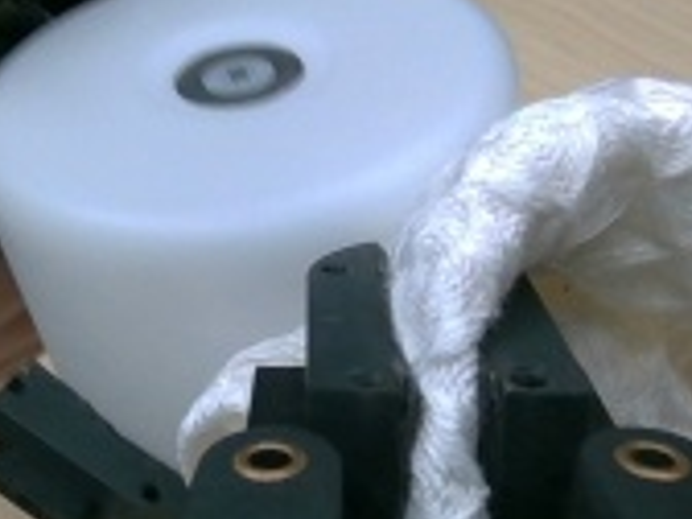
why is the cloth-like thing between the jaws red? It isn't red, it's white.
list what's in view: Black gripper jaws, a bunched white fabric or rope-like item, a smooth white round object with a screw in its top, and a light wood-look surface.
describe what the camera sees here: A black gripper is pinching a bunched white fabric or rope-like piece, with a smooth white rounded object that has a screw in its top right behind it, over a light wood-look surface.
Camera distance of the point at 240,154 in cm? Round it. 12
